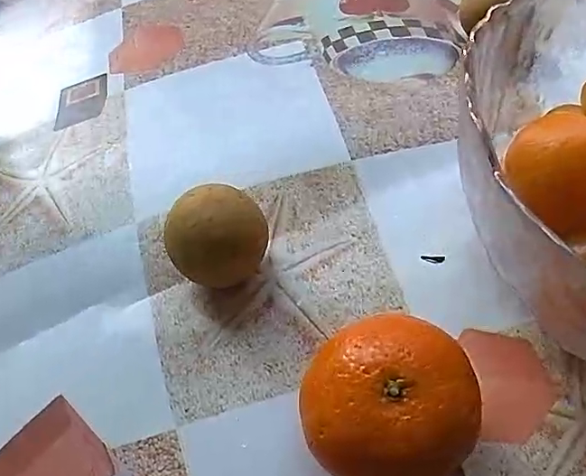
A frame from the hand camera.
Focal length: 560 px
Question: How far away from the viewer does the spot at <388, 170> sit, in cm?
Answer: 16.4 centimeters.

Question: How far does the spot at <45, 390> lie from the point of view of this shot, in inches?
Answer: 5.5 inches.

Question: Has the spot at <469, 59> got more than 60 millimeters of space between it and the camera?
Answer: Yes.

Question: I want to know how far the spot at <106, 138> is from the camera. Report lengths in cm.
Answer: 18.4 centimeters.

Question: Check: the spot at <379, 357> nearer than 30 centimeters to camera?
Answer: Yes.

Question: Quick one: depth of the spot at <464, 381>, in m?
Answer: 0.103 meters.

